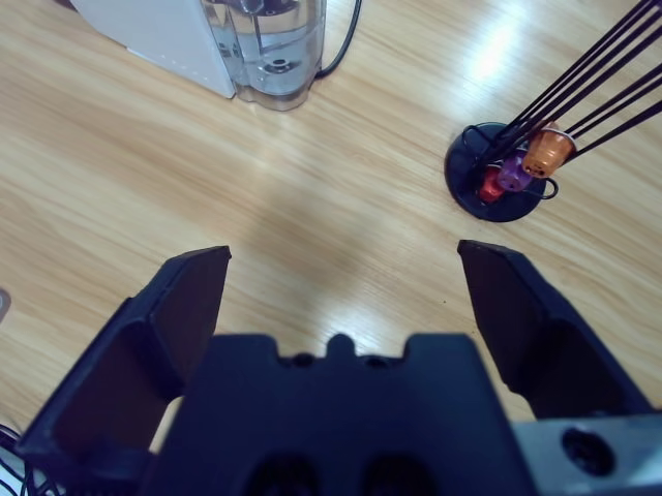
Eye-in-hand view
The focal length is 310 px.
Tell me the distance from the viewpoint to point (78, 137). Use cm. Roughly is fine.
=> 30 cm
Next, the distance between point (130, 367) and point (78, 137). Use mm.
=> 351 mm
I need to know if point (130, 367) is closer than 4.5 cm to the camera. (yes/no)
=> no
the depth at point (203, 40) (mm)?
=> 247 mm
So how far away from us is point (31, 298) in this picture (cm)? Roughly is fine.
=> 28 cm
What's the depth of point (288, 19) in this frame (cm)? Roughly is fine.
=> 22 cm
